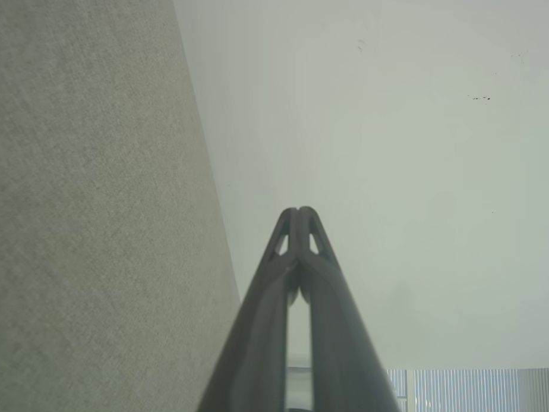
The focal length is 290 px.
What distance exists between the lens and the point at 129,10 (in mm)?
210

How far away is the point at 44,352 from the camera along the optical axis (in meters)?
0.161

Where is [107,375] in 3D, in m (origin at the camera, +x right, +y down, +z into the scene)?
(-0.111, 0.113, 0.205)

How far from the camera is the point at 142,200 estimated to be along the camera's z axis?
0.763 ft

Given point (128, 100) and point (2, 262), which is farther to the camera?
point (128, 100)

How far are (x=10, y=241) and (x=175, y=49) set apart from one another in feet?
0.697

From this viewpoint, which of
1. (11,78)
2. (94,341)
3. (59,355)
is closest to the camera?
(11,78)

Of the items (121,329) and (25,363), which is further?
(121,329)

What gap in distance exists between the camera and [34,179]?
15.1cm

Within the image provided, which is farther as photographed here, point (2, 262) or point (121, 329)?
point (121, 329)

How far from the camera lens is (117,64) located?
201mm

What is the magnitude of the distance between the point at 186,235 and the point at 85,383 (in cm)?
14.3

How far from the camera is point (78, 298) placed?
0.180 metres

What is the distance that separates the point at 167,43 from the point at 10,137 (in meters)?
0.171

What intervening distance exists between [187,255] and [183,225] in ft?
0.107

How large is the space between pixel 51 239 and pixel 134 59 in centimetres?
13.7

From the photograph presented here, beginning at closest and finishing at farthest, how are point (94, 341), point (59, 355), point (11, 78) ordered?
point (11, 78)
point (59, 355)
point (94, 341)

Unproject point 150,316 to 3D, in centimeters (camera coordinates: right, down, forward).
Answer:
(-9.9, 8.9, 24.7)

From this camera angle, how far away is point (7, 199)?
0.139 meters

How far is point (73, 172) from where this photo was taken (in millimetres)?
172

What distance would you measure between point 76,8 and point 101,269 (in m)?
0.154

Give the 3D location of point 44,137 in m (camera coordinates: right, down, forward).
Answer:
(-0.114, -0.034, 0.153)

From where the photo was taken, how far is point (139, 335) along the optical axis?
0.236m
